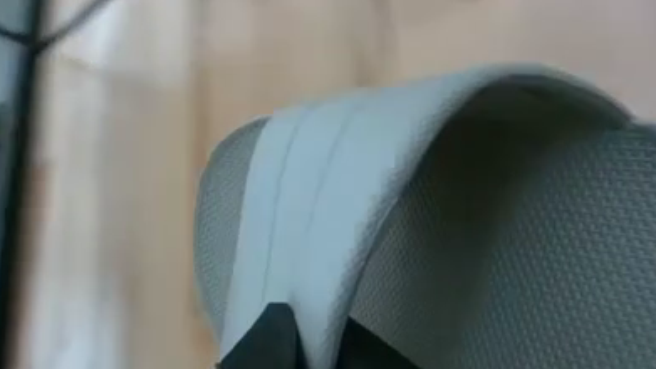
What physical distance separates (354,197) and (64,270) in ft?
1.139

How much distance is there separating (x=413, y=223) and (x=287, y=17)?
19.0cm

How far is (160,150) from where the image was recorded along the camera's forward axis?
33.5cm

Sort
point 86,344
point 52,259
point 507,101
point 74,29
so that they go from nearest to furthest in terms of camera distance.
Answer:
point 507,101, point 86,344, point 52,259, point 74,29

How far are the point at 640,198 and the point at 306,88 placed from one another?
0.173m

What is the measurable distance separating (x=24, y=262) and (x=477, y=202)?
39.5 centimetres

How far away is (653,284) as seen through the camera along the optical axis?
128 millimetres

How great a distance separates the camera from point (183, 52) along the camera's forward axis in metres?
0.346

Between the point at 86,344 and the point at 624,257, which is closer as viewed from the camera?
the point at 624,257

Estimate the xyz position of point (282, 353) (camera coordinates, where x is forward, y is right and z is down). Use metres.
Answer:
(0.080, -0.007, 0.025)

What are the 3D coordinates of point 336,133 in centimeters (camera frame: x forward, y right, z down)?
(10.5, 0.1, -1.0)

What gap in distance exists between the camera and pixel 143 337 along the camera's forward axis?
30.0 centimetres

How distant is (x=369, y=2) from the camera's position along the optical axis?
0.267 meters

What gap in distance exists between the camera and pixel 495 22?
226 mm

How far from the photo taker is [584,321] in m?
0.132

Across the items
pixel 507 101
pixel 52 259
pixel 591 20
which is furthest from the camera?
pixel 52 259

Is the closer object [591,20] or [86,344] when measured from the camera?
[591,20]

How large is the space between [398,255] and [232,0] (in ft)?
0.785

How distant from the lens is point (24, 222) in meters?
0.425

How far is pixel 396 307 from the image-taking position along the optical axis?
0.142 m

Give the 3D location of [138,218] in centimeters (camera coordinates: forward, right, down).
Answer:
(33.0, -12.0, 2.1)

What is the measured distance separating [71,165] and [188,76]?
13.7 centimetres

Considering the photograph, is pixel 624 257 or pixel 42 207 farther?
pixel 42 207
